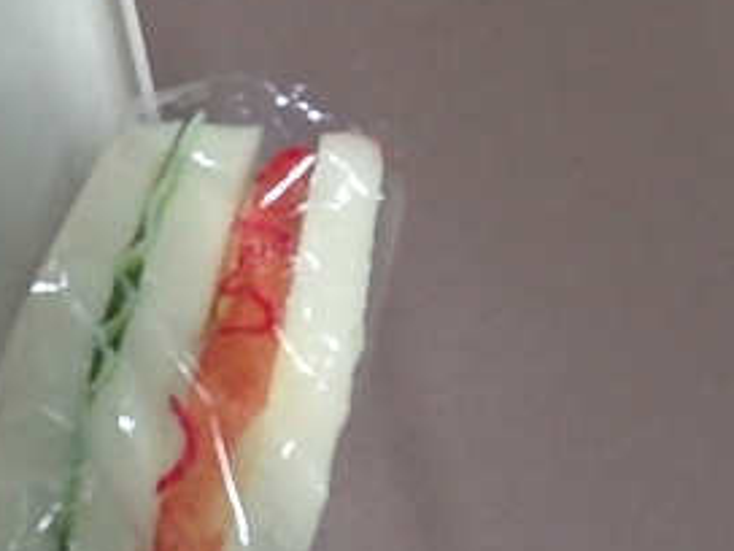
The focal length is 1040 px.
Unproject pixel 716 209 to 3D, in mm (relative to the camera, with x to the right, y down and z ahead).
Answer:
(91, -18, 295)

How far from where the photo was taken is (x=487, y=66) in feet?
0.905

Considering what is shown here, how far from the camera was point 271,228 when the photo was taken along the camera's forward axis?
16.2 centimetres

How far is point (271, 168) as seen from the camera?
16.9 centimetres

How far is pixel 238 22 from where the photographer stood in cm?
25.6

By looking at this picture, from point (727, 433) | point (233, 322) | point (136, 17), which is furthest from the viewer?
point (727, 433)

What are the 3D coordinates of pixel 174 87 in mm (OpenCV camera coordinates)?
(-47, -46, 250)

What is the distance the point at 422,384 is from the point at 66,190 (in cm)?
10.2

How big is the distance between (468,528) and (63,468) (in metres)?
0.158

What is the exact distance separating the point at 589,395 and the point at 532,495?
0.030 meters

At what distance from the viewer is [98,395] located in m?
0.141

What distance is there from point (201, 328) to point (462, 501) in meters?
0.142

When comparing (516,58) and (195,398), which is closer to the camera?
(195,398)

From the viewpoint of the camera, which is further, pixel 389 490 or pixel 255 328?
pixel 389 490

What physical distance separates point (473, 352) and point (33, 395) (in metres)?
0.152

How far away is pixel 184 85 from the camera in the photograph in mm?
251

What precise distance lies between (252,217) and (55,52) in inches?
4.12

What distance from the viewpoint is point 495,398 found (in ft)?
0.904

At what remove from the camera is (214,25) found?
0.833ft

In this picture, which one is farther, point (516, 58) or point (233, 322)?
point (516, 58)

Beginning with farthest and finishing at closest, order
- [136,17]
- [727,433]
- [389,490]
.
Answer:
[727,433] → [389,490] → [136,17]

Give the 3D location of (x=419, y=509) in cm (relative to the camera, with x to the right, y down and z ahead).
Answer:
(1.2, 5.9, 26.9)

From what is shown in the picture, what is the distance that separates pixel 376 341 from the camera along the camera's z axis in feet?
0.872
